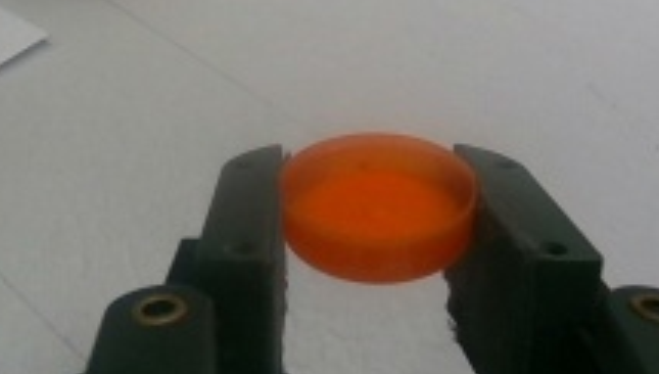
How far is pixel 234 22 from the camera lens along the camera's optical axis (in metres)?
0.233

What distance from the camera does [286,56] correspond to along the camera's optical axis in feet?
0.735

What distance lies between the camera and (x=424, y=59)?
0.231 m

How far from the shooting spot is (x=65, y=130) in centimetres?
19.1

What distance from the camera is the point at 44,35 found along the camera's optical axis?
0.710 ft

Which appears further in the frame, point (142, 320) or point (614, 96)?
point (614, 96)

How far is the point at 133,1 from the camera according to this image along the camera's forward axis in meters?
0.234

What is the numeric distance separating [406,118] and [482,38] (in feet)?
0.185

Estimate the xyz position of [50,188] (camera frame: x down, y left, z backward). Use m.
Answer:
(0.000, 0.075, -0.177)

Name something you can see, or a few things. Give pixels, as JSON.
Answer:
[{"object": "flat orange disc-shaped cap", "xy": [375, 203]}]

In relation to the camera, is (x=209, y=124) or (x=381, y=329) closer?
(x=381, y=329)

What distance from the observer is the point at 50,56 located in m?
0.211

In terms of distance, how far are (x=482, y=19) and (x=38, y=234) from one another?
173mm

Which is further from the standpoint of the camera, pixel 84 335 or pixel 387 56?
pixel 387 56

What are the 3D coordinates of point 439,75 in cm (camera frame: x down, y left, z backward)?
(-3.8, -3.7, -22.7)

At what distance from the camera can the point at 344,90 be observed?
21.6cm

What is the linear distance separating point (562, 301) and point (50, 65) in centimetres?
18.3

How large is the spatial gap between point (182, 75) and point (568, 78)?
0.434ft
